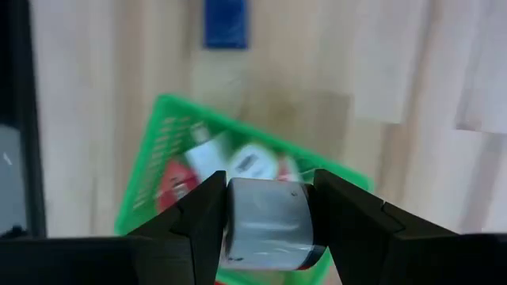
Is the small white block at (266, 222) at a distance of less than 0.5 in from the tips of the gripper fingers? no
